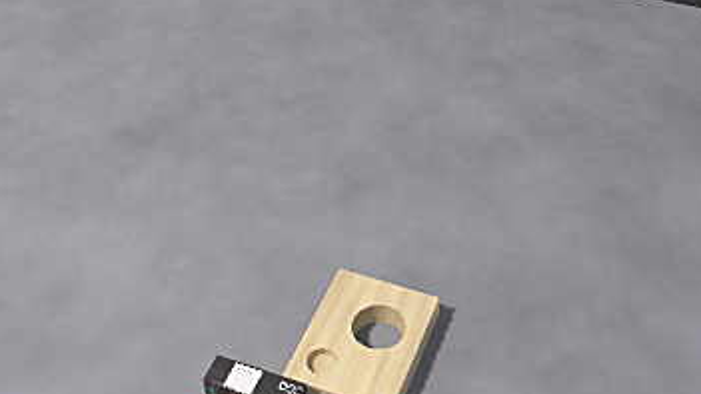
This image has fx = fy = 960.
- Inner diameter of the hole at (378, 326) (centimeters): 3
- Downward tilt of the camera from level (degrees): 46
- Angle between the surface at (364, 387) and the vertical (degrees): 90
